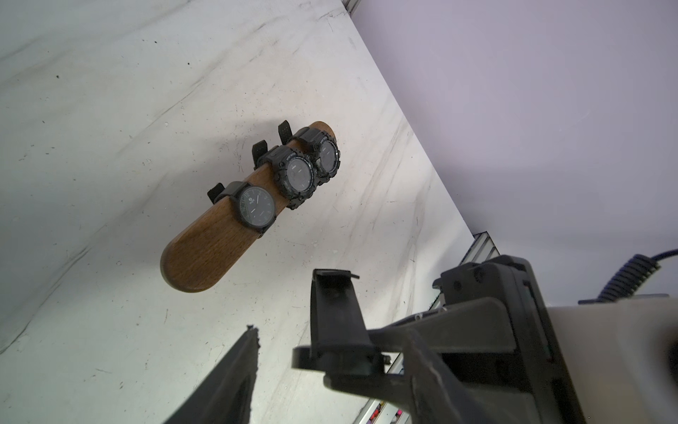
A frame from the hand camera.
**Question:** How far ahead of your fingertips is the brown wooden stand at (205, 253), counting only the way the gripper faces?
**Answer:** Approximately 10.5 centimetres

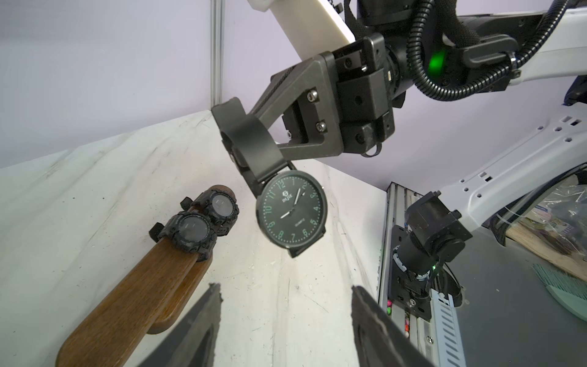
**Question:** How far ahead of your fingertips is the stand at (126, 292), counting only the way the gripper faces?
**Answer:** Approximately 7.5 centimetres

